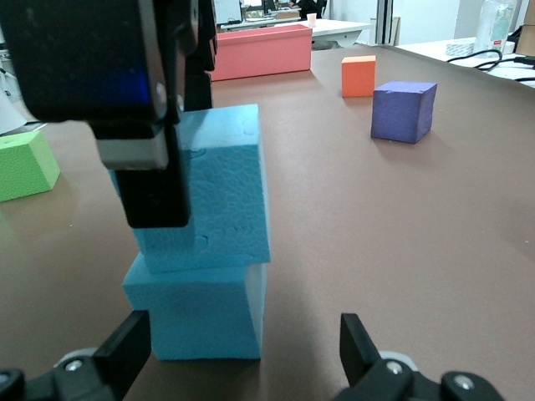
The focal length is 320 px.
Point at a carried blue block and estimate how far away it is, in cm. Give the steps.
Pixel: (226, 234)
Edges: (192, 112), (205, 267)
Span in pixels = sqrt((205 - 192)^2 + (267 - 112)^2) = 156 px
Actual span: about 7.5 cm
Distance from the camera = focal length * actual span / span in pixels = 320 * 7.5 / 156 = 15.4 cm
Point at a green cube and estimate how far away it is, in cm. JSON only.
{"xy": [28, 164], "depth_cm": 37.4}
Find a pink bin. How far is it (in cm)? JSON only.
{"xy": [276, 49], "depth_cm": 85.3}
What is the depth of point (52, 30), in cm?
7.9
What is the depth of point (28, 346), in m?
0.20
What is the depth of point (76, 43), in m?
0.08
